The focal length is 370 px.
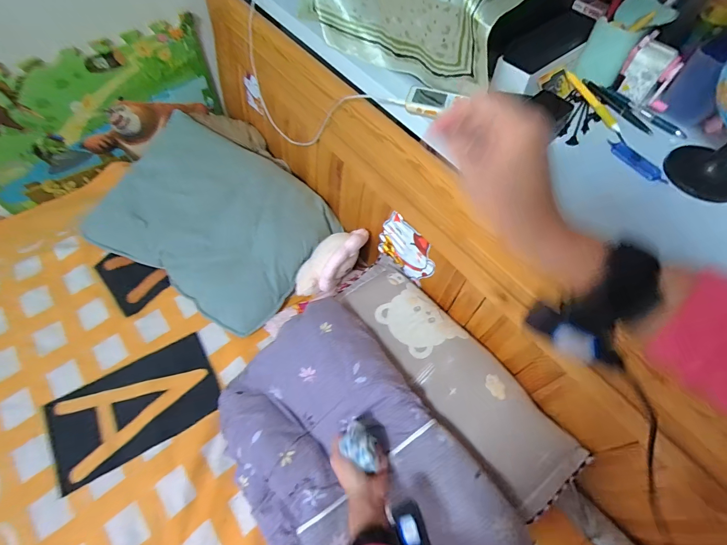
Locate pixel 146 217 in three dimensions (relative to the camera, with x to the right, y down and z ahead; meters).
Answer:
(-0.492, -0.125, 0.844)

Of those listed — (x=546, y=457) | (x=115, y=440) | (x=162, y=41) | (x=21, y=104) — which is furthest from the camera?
(x=162, y=41)

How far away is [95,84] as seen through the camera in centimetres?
90.7

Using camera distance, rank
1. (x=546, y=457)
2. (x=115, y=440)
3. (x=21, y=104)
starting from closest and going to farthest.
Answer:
(x=546, y=457)
(x=115, y=440)
(x=21, y=104)

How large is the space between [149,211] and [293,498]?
2.200 feet

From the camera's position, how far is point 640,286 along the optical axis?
0.232 meters

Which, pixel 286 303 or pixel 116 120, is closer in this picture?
pixel 286 303

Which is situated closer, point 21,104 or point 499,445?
point 499,445

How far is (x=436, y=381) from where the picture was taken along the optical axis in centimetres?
63.9

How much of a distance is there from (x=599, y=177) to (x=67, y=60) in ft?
3.610

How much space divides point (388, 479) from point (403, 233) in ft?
1.389

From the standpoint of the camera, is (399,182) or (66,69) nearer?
(399,182)

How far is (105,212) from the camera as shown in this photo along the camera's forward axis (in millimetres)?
855

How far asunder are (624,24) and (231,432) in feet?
2.991

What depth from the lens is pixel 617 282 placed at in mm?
238

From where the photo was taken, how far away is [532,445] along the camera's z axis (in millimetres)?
595

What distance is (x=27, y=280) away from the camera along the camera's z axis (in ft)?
2.888

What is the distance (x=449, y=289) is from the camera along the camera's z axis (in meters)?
0.700

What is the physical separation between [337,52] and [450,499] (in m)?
0.755

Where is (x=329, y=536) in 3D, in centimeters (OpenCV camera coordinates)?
(-5.3, 41.1, 57.9)

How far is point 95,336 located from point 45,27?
0.748 m

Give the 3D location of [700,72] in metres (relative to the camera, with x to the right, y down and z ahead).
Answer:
(0.476, -0.283, 0.527)

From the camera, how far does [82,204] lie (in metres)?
1.059
